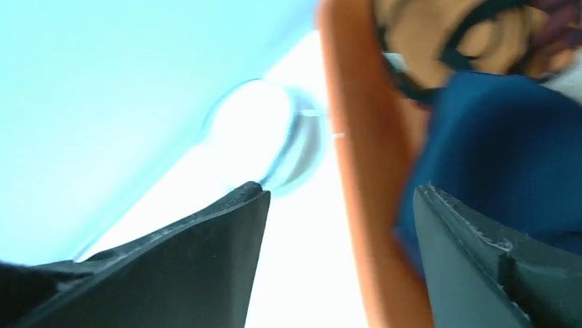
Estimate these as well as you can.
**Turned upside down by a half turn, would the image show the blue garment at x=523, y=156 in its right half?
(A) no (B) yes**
(A) no

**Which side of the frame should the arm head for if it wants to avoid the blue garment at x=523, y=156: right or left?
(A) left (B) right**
(A) left

